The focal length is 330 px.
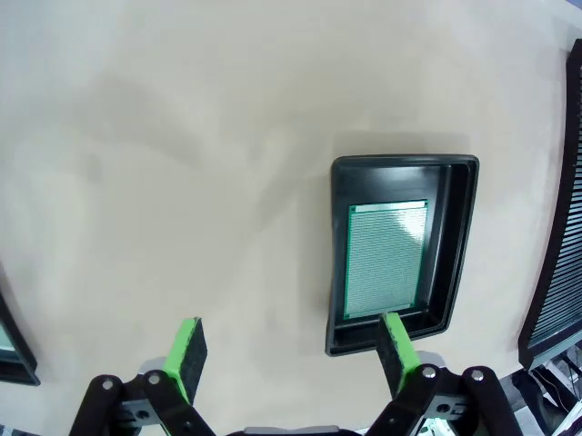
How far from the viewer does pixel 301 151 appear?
255 millimetres

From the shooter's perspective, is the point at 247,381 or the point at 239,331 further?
the point at 247,381

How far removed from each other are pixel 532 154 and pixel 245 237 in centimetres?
32.3

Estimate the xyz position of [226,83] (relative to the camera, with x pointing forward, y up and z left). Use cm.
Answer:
(22.7, 10.4, 4.8)

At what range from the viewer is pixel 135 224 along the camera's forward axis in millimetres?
253

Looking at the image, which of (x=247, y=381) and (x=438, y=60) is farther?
(x=247, y=381)

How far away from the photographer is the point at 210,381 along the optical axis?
1.074ft

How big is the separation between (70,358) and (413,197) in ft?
1.328

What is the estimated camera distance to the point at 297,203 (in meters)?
0.270

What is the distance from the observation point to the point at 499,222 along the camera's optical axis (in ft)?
1.037

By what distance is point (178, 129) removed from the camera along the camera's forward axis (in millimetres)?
233

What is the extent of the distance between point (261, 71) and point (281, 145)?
0.198 ft

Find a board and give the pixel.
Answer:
(386, 259)

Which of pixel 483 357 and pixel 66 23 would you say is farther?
pixel 483 357

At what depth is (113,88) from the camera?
21.2 centimetres

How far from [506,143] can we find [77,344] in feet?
1.655

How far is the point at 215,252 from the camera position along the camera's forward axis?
0.898ft

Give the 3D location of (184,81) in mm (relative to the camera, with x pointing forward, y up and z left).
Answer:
(221, 105, 80)
